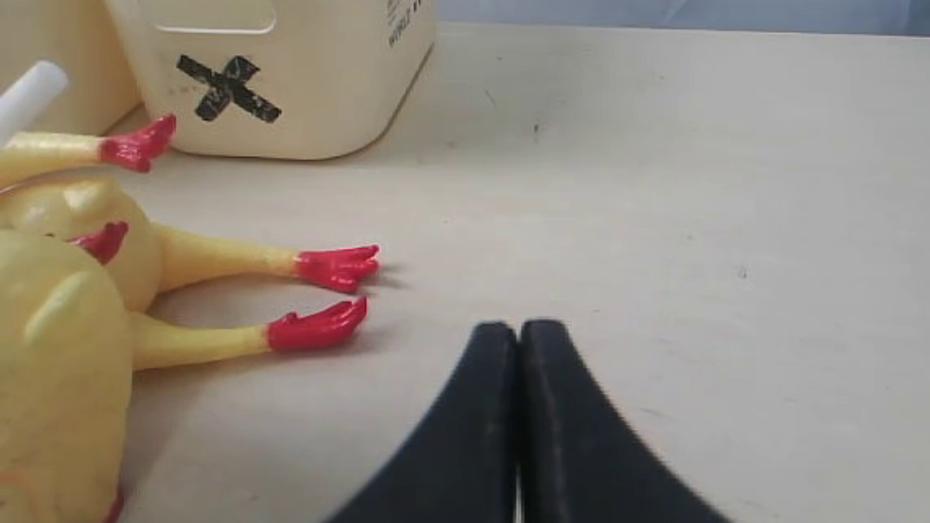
Question: how far forward must the claw go to be level with the red chicken feet at (x=320, y=329)
A. 22cm B. 11cm
Answer: A

Question: How far does the red chicken feet at (x=320, y=329) sit to either side of the jaws?
A. 9cm left B. 9cm right
Answer: A

